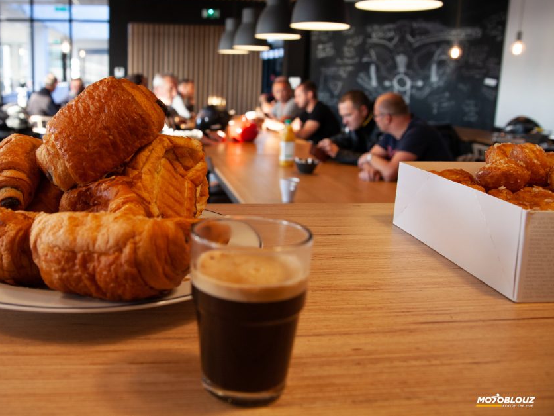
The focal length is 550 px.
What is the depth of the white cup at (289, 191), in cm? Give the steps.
Edges: (289, 177), (289, 203)
Actual size ≈ 12.4 cm
Size in pixels = 203 - 177 = 26 px
Distance = focal length * actual size / size in pixels = 550 * 12.4 / 26 = 262.3 cm
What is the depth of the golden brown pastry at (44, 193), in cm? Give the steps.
Edges: (47, 177), (28, 211)
Actual size ≈ 6.8 cm
Size in pixels = sqrt((47 - 28)^2 + (211 - 177)^2) = 39 px
Distance = focal length * actual size / size in pixels = 550 * 6.8 / 39 = 95.9 cm
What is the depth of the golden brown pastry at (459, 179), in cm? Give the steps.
Edges: (429, 171), (487, 191)
Actual size ≈ 12.2 cm
Size in pixels = sqrt((487 - 429)^2 + (191 - 171)^2) = 61 px
Distance = focal length * actual size / size in pixels = 550 * 12.2 / 61 = 110.0 cm
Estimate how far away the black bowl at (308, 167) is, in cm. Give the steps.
Edges: (294, 162), (318, 162)
Actual size ≈ 15.2 cm
Size in pixels = 318 - 294 = 24 px
Distance = focal length * actual size / size in pixels = 550 * 15.2 / 24 = 348.3 cm
